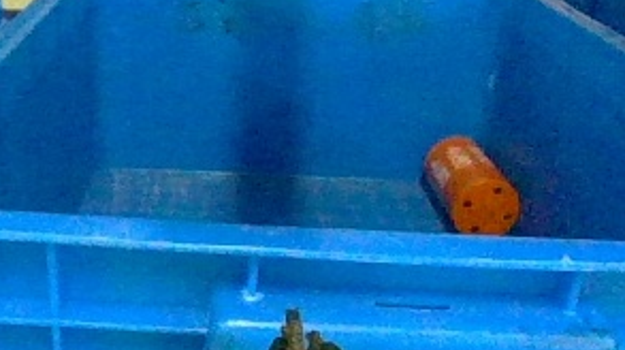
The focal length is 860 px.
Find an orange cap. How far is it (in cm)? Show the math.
Position in the image: (474, 186)
Opposite edges: (443, 212), (496, 166)
Span in the image = √((496 - 443)² + (212 - 166)²) = 70 px
True span ≈ 4.6 cm
Distance = focal length × true span / span in the image = 860 × 4.6 / 70 = 56.5 cm
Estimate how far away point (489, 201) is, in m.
0.559
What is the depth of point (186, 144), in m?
0.644
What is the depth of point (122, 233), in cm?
21.9
